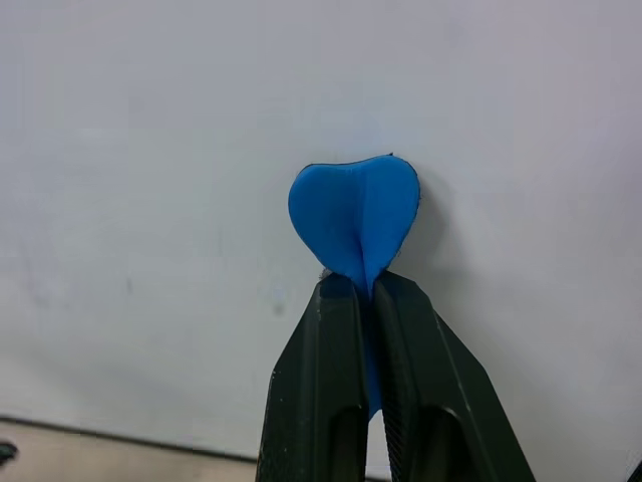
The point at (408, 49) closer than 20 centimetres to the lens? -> yes
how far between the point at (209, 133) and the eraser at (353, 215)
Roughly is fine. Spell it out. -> five centimetres
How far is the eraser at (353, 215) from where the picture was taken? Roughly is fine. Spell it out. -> nine centimetres
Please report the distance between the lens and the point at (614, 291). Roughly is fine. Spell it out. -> ten centimetres
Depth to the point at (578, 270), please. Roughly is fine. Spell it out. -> ten centimetres
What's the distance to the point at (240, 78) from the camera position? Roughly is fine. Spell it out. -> ten centimetres
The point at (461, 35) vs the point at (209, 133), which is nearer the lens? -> the point at (461, 35)
